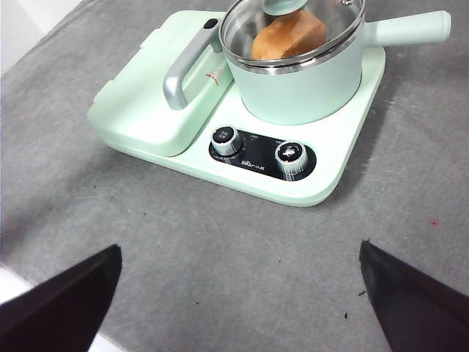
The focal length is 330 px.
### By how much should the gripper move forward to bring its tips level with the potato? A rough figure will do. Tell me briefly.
282mm along the approach axis.

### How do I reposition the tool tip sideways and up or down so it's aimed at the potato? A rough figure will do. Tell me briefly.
53mm right and 83mm up to line up with the potato.

